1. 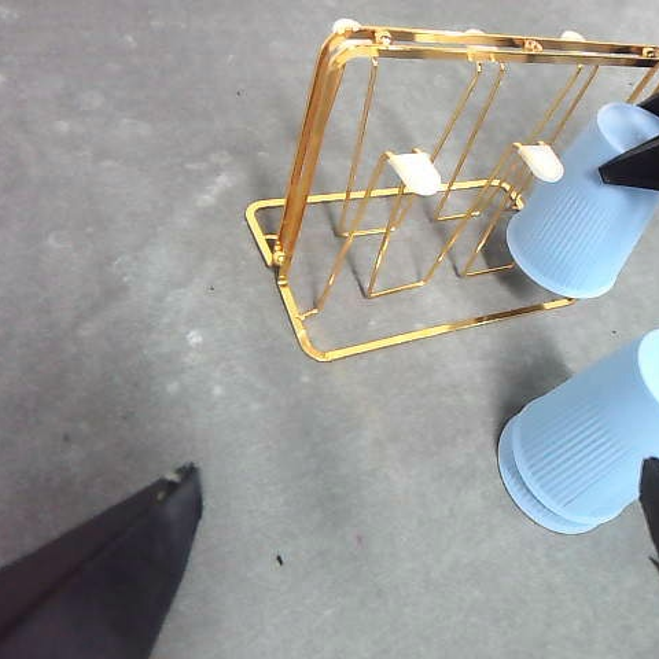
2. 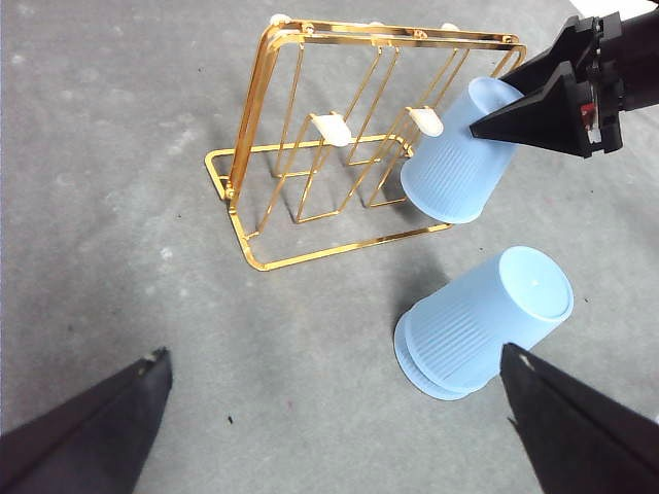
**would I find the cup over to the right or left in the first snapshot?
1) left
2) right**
2) right

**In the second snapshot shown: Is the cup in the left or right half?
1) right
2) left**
1) right

